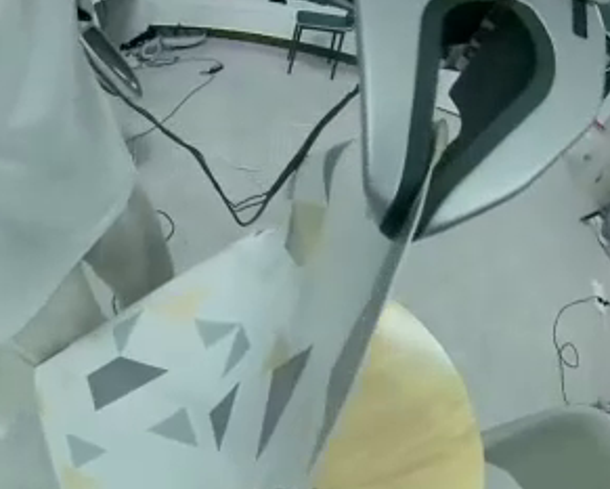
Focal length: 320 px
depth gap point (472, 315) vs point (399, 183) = 138 centimeters
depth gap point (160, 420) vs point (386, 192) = 25 centimeters
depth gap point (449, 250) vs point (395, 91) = 159 centimeters
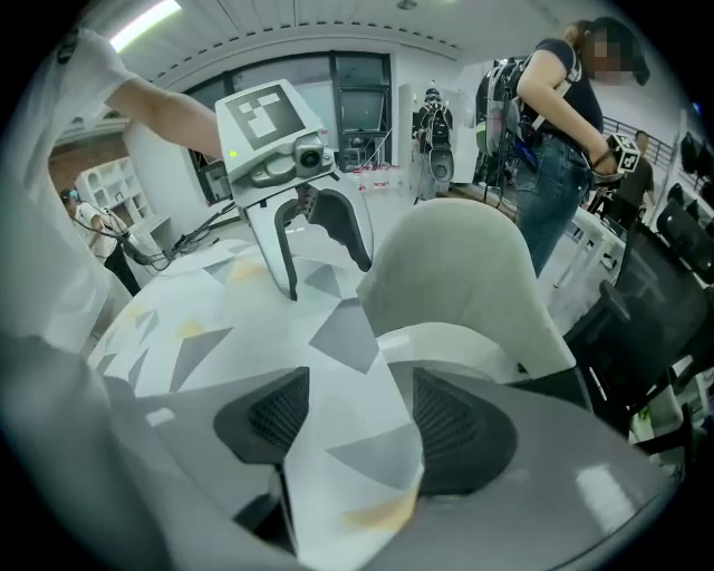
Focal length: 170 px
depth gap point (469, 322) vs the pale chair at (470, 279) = 5 centimeters
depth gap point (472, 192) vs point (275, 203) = 218 centimeters
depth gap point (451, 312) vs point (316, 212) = 18 centimeters
